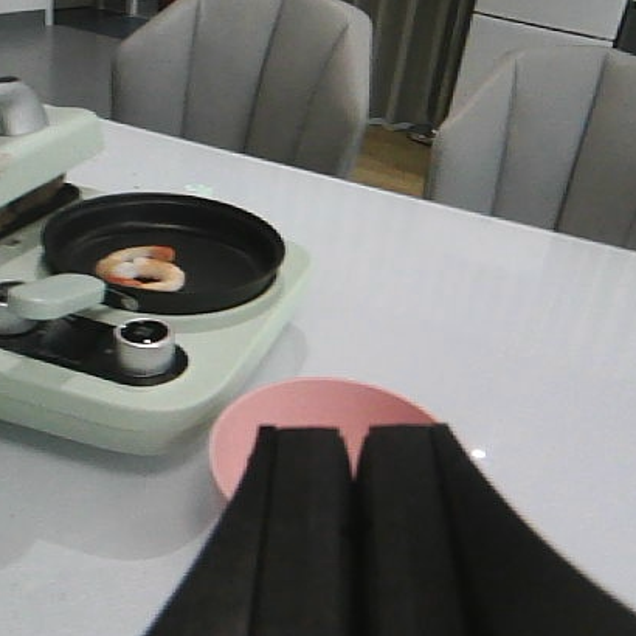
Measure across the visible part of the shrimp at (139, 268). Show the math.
Real size ≈ 5.5 cm
Edge pixels: (95, 268), (179, 268)
Size in pixels = 179 - 95 = 84 px
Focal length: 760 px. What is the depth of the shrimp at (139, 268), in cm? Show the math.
Distance = focal length * real size / size in pixels = 760 * 5.5 / 84 = 49.8 cm
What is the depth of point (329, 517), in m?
0.088
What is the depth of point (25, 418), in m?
0.414
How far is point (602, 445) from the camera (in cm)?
52.7
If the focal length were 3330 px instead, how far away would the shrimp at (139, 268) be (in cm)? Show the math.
Distance = focal length * real size / size in pixels = 3330 * 5.5 / 84 = 218.0 cm
